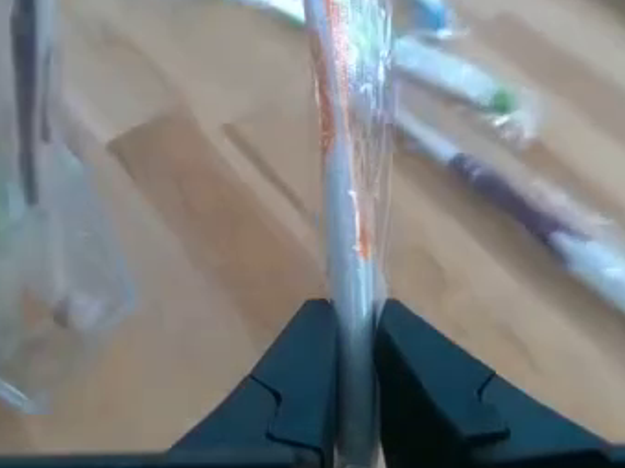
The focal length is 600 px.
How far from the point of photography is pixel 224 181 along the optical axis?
9.49 inches

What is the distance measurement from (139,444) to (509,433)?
0.155 m

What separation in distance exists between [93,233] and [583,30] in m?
0.253

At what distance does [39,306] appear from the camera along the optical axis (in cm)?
20.9

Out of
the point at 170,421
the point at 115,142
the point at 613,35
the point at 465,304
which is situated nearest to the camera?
the point at 170,421

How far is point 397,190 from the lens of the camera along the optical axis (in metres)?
0.244

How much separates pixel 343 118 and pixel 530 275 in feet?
0.487

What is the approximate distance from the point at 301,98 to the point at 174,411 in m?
0.144

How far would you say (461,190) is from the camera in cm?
24.6

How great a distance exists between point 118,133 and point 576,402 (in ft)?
0.668

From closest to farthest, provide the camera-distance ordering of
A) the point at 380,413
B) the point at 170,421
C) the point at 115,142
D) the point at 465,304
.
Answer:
the point at 380,413
the point at 170,421
the point at 465,304
the point at 115,142

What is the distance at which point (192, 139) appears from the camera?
0.823ft

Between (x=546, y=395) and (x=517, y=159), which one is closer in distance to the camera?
(x=546, y=395)

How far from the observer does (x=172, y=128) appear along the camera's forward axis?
0.253m

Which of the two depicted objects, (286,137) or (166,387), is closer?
(166,387)

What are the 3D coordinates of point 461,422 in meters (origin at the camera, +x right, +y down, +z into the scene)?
(0.016, 0.020, 0.064)

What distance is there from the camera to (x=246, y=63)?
0.275 meters

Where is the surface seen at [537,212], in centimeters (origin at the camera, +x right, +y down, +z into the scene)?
(8.9, -0.9, 23.9)

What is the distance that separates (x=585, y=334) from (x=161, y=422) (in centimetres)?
15.1

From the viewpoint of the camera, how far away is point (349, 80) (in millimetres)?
108

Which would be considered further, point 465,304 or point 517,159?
point 517,159

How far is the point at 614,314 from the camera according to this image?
222 mm

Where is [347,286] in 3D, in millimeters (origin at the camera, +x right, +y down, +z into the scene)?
(5, 8, 94)
